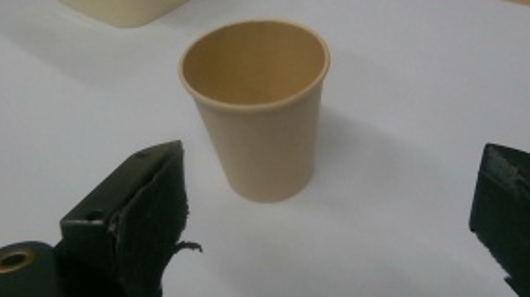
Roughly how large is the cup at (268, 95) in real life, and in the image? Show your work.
Real size ≈ 9.6 cm
Edge pixels: (235, 24), (308, 180)
Apparent size = sqrt((308 - 235)^2 + (180 - 24)^2) = 172 px
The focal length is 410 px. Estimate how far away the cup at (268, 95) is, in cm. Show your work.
Distance from the camera = focal length * real size / apparent size = 410 * 9.6 / 172 = 22.9 cm
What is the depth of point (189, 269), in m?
0.212
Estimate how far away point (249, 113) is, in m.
0.172
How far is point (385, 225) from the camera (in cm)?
22.5
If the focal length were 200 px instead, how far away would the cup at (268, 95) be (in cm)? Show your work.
Distance from the camera = focal length * real size / apparent size = 200 * 9.6 / 172 = 11.2 cm
